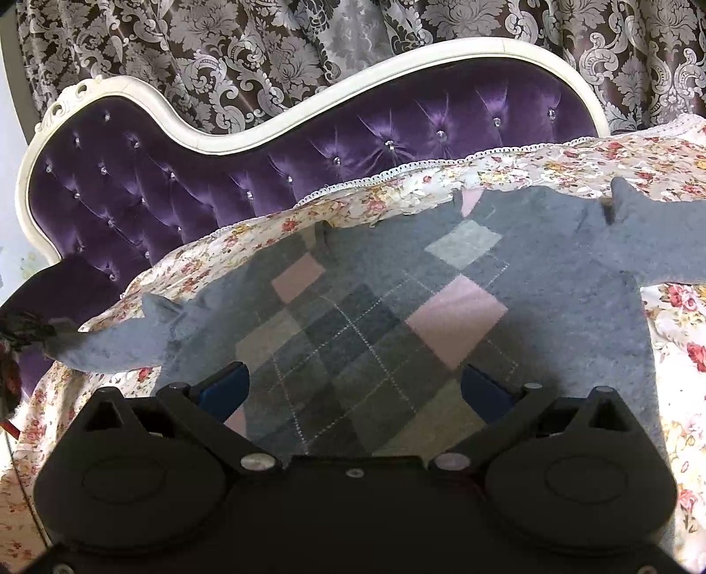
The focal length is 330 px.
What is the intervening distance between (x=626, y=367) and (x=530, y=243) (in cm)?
13.2

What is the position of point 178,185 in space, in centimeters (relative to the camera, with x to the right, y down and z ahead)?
(-35.9, -21.5, 57.2)

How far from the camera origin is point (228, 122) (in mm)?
547

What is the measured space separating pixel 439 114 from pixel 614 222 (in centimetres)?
33.1

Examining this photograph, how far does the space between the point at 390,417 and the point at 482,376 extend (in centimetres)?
6.3

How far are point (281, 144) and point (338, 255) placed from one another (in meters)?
0.32

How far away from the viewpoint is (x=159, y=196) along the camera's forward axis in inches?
22.58

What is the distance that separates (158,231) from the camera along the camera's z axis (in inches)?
23.69

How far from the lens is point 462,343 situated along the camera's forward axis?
179 millimetres

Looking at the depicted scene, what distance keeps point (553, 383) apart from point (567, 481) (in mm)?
111

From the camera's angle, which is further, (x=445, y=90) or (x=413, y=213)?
(x=445, y=90)

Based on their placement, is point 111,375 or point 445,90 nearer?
point 111,375

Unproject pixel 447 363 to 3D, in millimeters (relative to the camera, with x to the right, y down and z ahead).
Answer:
(49, 39, 171)

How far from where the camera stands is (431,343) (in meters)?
0.19

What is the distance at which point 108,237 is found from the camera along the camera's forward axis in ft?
1.86

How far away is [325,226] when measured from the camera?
0.39m

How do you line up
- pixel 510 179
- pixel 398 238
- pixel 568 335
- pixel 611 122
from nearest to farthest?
pixel 568 335, pixel 398 238, pixel 510 179, pixel 611 122

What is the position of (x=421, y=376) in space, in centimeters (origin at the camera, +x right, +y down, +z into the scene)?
(3.5, 4.5, 17.0)

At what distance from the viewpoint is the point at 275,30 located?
0.41 metres

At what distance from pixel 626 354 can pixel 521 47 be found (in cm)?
50.2

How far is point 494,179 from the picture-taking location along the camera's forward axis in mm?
358

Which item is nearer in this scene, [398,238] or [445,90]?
[398,238]

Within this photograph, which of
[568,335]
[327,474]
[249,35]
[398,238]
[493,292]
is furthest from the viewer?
[249,35]
